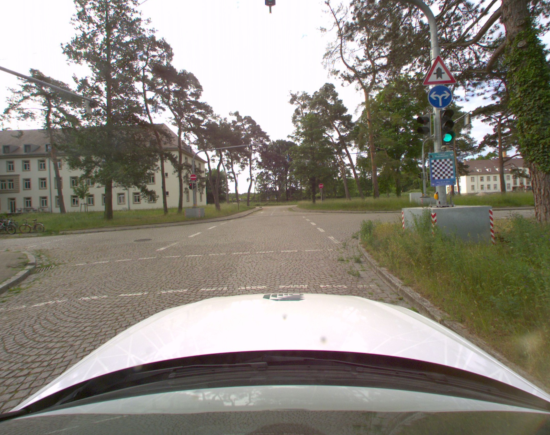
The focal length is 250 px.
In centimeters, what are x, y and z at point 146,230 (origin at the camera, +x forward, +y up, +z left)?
(1558, -79, 789)

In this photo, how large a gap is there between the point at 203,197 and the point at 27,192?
1261 inches

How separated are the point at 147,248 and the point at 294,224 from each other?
813cm

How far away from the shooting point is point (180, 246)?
9282mm

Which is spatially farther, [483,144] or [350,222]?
[483,144]

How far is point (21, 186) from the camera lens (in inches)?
1873

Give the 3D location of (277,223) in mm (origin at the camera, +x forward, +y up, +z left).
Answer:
(15608, -368, -150)

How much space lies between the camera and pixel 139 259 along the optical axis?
24.3 feet

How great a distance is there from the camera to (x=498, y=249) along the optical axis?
4.68 metres

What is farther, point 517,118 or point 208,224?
point 208,224

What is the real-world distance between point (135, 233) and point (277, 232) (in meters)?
8.59

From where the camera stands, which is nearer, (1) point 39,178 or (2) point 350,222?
(2) point 350,222

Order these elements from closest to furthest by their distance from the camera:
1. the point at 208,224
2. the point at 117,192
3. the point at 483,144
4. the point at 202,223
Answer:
the point at 208,224
the point at 202,223
the point at 483,144
the point at 117,192

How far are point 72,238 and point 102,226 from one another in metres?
5.22

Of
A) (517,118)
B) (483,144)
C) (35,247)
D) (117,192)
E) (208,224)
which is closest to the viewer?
(517,118)

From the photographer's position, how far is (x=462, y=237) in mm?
5625

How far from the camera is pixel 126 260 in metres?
7.36

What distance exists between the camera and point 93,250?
31.3ft

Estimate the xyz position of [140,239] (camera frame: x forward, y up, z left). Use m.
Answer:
(11.91, -0.97, 6.30)

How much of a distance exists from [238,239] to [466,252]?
25.0 ft

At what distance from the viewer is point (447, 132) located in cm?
589

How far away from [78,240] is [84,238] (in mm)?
713

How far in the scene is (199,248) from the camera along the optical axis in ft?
28.3
